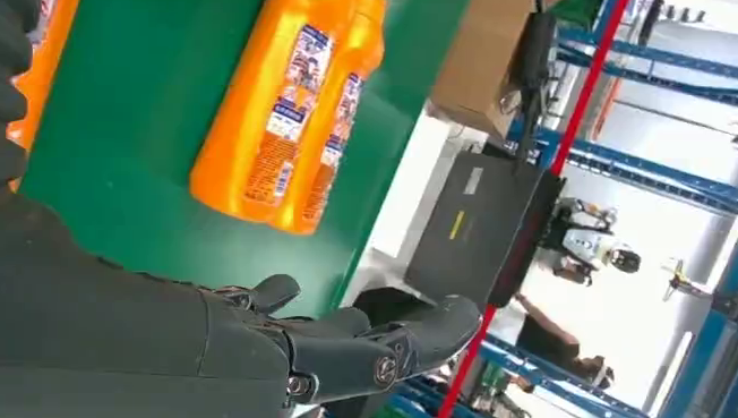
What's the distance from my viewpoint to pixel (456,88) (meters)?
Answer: Roughly 0.843m.
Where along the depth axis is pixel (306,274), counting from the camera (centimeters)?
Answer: Roughly 73.0cm.
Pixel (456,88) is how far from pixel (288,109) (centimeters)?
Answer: Roughly 49.0cm.
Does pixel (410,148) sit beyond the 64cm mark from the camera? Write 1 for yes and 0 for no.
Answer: 1
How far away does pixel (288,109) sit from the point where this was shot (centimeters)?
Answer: Roughly 42.2cm.
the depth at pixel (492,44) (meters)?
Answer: Roughly 0.813m.
